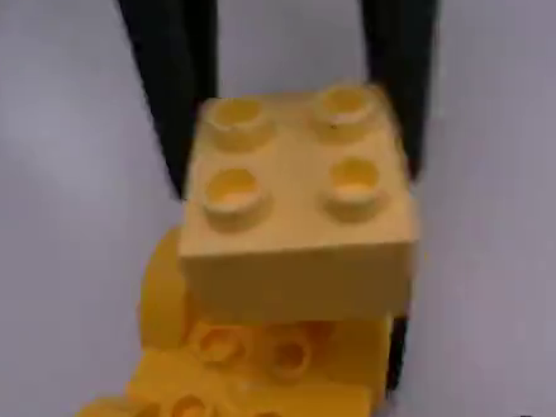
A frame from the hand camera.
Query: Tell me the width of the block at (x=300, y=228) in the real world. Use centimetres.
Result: 3
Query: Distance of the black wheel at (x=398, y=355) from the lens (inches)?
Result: 4
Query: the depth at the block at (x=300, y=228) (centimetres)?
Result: 7
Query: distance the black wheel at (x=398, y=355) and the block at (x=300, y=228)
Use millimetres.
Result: 54
